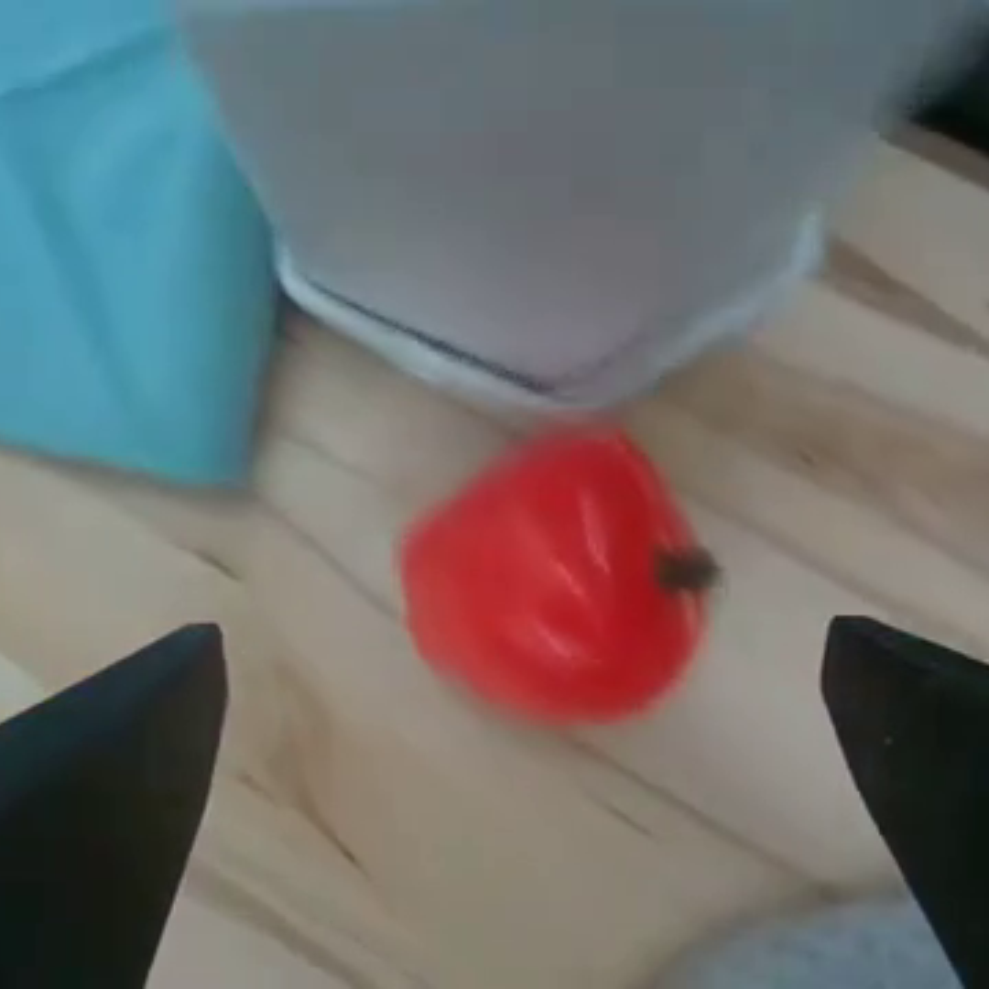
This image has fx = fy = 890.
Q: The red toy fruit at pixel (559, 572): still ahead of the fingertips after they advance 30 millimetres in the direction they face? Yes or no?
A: Yes
